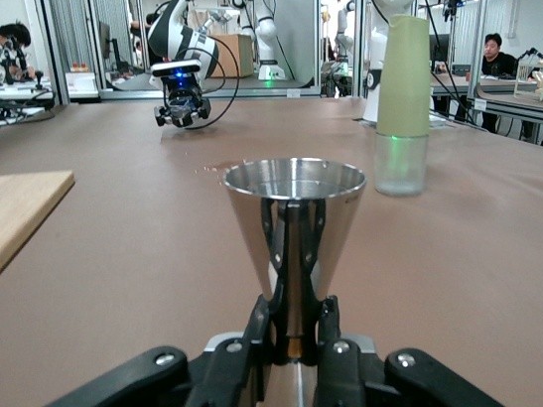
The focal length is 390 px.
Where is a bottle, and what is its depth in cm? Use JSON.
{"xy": [404, 94], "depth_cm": 49.1}
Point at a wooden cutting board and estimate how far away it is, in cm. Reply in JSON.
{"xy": [30, 196], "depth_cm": 47.0}
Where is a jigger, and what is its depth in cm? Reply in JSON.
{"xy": [294, 205], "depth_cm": 10.9}
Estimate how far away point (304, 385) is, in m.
0.130
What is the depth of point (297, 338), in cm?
12.9
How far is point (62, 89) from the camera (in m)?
1.393
